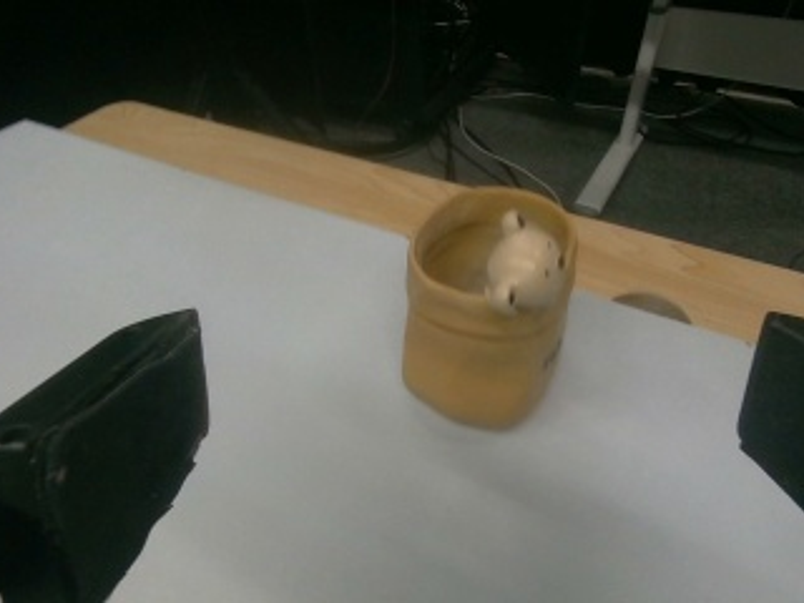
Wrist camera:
What would you say the width of the cup is?
Options: 6.3 cm | 4.1 cm | 2.7 cm
Answer: 6.3 cm
Estimate how far from the lens the cup is.
Options: 53.7 cm | 33.9 cm | 21.4 cm
Answer: 21.4 cm
real length of the cup?
Options: 5.0 cm | 2.3 cm | 10.7 cm
Answer: 10.7 cm
